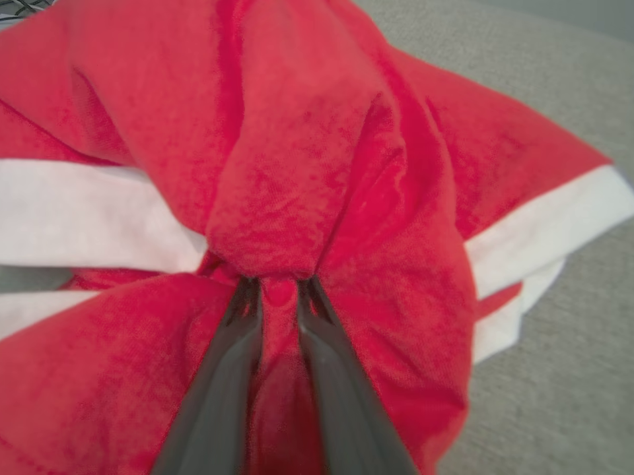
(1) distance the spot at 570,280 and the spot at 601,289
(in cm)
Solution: 0.8 centimetres
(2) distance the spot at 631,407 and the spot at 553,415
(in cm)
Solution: 2.0 centimetres
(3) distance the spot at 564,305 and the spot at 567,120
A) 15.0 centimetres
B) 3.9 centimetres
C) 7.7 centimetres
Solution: C)
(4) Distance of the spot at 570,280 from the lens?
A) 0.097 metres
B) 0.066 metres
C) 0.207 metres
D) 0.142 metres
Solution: A)
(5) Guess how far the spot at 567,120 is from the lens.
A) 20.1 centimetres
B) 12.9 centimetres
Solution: B)
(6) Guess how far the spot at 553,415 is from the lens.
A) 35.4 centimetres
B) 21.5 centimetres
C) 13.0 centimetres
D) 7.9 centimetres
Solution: D)
